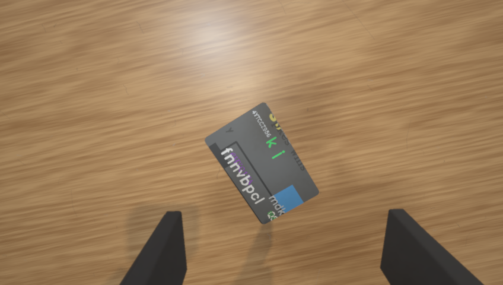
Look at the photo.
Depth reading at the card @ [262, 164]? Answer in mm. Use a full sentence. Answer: The z-distance from the camera to the card @ [262, 164] is 207 mm.
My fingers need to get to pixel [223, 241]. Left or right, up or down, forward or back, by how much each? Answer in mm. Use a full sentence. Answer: For the tool tip to get to pixel [223, 241], move it 35 mm to the left, 85 mm down and 113 mm forward.
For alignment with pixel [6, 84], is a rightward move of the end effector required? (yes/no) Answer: no
